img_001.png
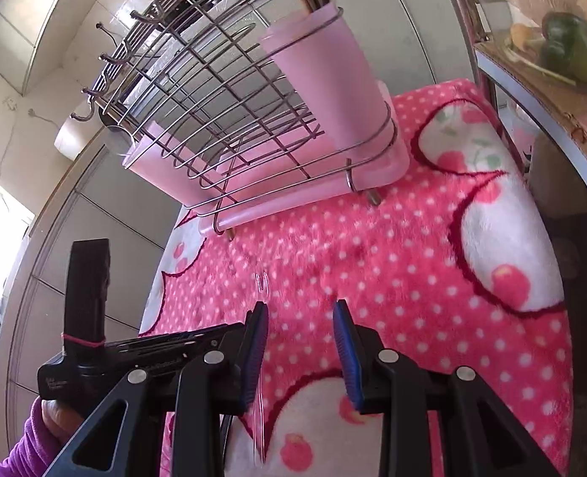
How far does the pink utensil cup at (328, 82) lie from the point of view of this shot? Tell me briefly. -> Estimated at 14.8 centimeters.
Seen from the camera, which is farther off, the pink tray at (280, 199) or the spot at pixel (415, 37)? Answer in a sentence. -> I think the spot at pixel (415, 37).
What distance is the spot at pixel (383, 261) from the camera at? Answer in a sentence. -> The depth is 19.6 centimeters.
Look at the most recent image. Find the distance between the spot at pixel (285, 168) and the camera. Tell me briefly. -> 26.5 centimeters from the camera.
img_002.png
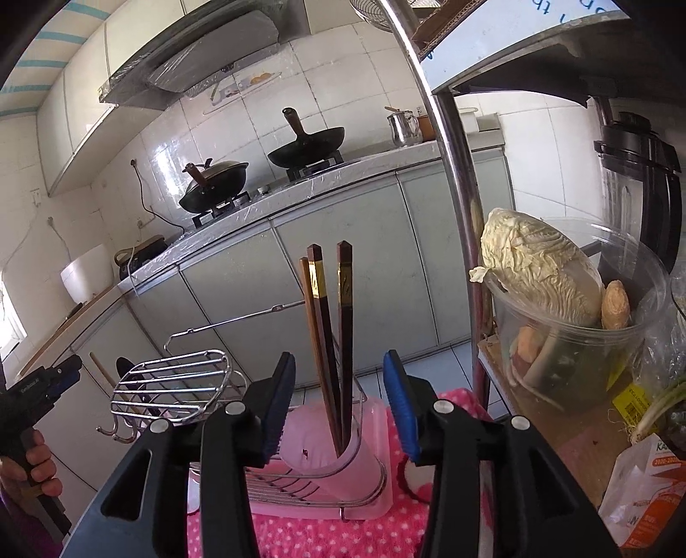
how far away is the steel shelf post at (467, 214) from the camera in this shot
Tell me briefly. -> 28.5 centimeters.
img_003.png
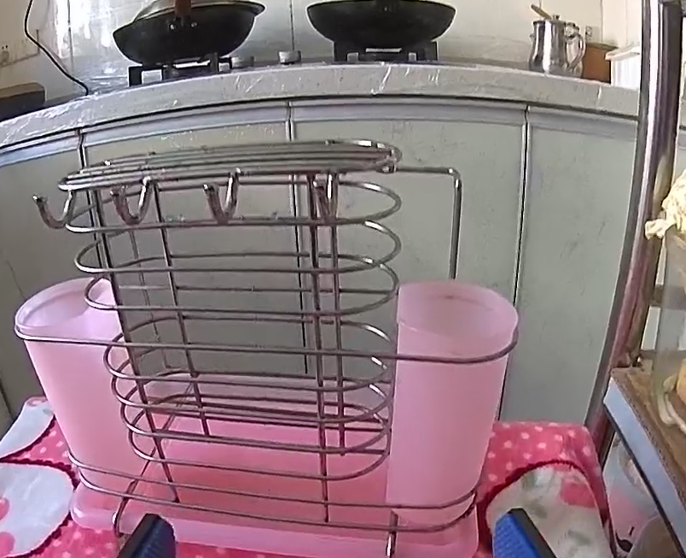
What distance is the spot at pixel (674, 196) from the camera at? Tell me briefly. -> Approximately 34.0 centimeters.
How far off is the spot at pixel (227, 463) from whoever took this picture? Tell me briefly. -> Close to 32.6 centimeters.
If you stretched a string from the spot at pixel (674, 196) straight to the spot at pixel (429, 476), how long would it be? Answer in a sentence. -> It's about 28.1 centimeters.
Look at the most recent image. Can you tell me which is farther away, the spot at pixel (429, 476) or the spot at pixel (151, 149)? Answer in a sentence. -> That's the spot at pixel (151, 149).
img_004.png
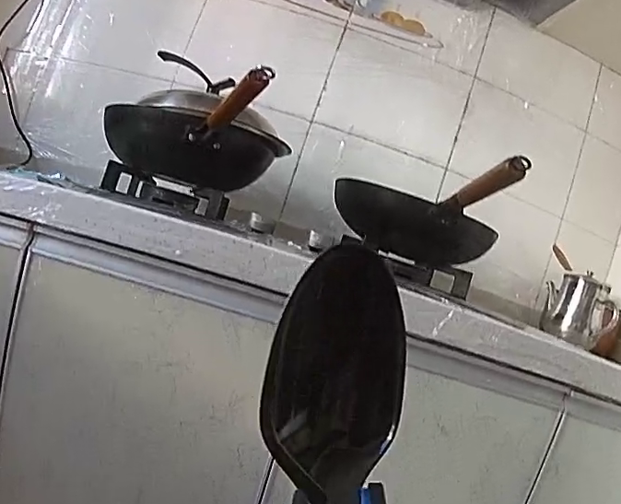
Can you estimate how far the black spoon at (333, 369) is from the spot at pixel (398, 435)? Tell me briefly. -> Looks like 65.0 centimeters.
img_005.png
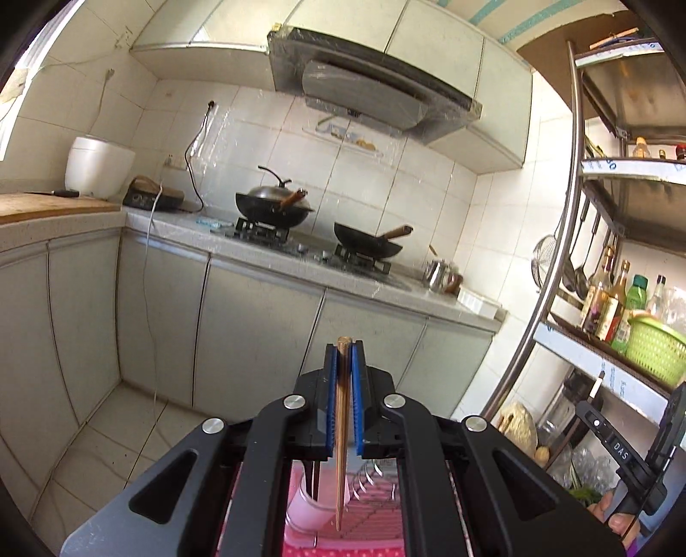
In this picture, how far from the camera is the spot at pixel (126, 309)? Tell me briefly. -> Close to 73.6 centimeters.
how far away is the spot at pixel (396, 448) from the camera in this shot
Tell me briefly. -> About 6.6 centimeters.
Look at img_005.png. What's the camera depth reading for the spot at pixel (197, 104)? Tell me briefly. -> Roughly 103.6 centimeters from the viewpoint.
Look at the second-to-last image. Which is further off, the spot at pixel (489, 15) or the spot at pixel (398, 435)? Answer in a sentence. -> It would be the spot at pixel (489, 15).
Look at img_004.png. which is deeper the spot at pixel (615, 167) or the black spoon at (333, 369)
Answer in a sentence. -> That's the spot at pixel (615, 167).
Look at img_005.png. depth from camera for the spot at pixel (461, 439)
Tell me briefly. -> Maybe 6.4 centimeters.
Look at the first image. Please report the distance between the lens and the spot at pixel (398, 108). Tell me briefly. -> 26.8 centimeters, roughly.
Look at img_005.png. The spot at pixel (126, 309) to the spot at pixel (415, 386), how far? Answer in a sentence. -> That's roughly 118.3 centimeters.
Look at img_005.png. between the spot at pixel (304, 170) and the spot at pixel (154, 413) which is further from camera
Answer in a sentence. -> The spot at pixel (304, 170) is deeper.
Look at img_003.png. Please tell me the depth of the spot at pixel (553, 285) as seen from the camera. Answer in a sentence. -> It's about 92.1 centimeters away.
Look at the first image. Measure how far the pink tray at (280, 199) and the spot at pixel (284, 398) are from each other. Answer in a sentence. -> The distance is about 18.0 centimeters.
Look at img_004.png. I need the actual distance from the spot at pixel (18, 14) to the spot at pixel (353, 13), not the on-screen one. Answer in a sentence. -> My estimate is 80.7 centimeters.
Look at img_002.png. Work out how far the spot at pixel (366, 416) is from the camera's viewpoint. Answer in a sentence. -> It's about 30.6 centimeters away.
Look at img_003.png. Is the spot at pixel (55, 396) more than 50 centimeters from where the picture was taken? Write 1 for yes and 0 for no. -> 0
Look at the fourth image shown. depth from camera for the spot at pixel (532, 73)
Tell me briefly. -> 131.4 centimeters.
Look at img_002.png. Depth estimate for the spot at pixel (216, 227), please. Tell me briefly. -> 73.3 centimeters.
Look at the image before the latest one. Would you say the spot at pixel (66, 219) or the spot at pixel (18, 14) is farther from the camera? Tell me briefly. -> Farther: the spot at pixel (18, 14)
